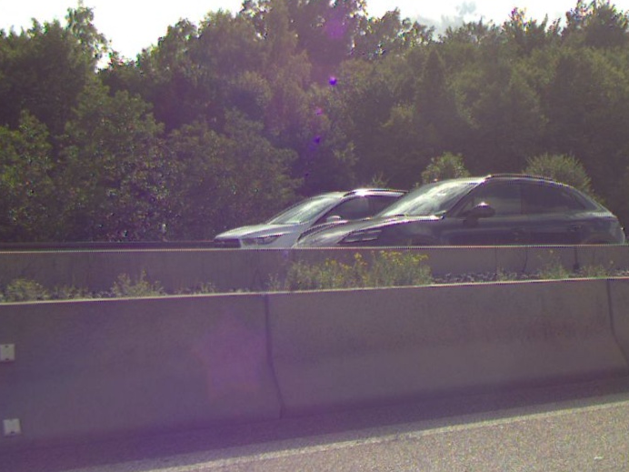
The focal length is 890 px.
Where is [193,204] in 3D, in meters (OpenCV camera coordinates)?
(-5.27, -1.33, 38.57)

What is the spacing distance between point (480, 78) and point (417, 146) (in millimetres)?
13762

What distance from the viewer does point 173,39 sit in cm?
5752

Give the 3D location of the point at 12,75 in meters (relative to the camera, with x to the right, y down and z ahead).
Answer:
(-15.02, -7.67, 43.87)

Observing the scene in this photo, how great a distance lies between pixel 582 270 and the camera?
8222 millimetres

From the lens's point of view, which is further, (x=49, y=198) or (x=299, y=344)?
(x=49, y=198)

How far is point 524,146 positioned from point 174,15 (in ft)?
79.1

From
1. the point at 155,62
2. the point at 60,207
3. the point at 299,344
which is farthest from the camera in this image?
the point at 155,62

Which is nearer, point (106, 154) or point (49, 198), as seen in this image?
point (49, 198)

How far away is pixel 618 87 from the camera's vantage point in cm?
6183

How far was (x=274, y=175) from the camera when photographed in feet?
129

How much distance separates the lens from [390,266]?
7.19 m

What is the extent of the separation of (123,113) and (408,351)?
3012 centimetres

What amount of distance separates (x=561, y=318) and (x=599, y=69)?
60754 millimetres

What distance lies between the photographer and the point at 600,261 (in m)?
9.83

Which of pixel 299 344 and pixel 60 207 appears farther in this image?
pixel 60 207

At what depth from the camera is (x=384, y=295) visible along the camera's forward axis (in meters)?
6.82

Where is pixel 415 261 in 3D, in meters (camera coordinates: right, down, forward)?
(0.80, 0.19, 7.15)

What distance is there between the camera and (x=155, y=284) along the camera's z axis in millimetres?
6534

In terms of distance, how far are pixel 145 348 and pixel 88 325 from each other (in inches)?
16.2

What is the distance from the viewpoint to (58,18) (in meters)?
46.8

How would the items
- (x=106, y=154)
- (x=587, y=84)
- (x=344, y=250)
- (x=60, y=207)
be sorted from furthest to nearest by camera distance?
(x=587, y=84) → (x=106, y=154) → (x=60, y=207) → (x=344, y=250)

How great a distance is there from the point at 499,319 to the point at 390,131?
160 ft
